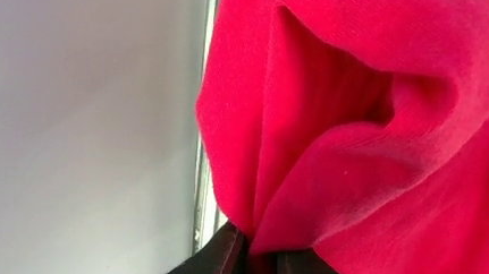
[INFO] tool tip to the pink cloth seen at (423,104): 6.5 centimetres
